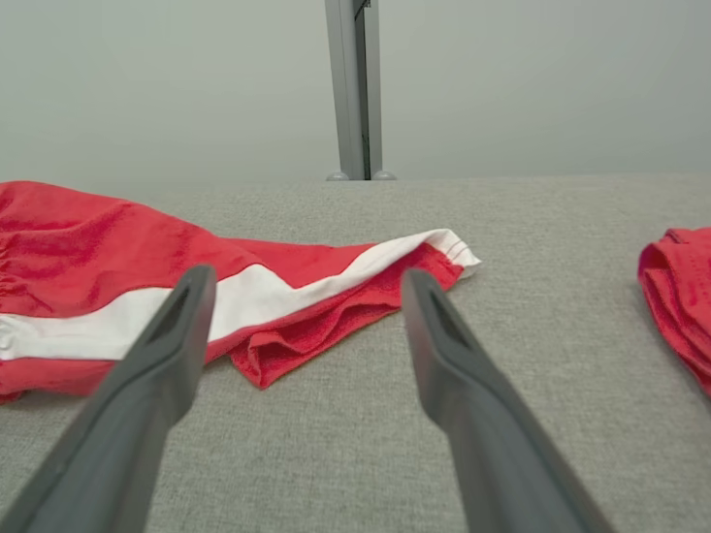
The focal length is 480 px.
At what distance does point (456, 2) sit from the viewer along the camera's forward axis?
57.4cm

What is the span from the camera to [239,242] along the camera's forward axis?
0.287 m

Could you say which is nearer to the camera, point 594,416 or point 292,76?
point 594,416

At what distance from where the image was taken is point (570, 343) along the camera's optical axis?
0.747 ft

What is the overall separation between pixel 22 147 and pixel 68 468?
2.973ft

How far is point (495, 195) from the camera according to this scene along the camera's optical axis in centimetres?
37.2

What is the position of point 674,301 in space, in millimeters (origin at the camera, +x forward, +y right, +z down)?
(226, 145, 16)

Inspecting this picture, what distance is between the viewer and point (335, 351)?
22.8 centimetres

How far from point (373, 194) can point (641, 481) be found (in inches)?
10.51

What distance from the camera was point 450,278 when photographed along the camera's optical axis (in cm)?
26.3

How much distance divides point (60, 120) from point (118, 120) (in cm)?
10.6

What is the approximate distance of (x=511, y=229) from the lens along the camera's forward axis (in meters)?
0.319

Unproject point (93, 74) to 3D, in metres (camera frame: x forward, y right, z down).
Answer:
(0.667, -0.393, -0.291)

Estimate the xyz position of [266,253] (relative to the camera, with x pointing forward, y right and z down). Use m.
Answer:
(0.280, -0.054, -0.008)

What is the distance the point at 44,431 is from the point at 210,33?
580 millimetres

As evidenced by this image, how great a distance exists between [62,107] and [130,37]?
0.585ft

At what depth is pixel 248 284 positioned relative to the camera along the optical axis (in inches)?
9.20

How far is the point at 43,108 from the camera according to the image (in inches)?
27.84

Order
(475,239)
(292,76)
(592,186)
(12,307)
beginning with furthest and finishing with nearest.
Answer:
(292,76) > (592,186) > (475,239) > (12,307)

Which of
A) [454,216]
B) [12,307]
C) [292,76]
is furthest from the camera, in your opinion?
[292,76]

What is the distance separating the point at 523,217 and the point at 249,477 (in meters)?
0.248

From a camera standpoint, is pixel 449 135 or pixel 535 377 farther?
pixel 449 135

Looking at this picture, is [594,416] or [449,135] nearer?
[594,416]
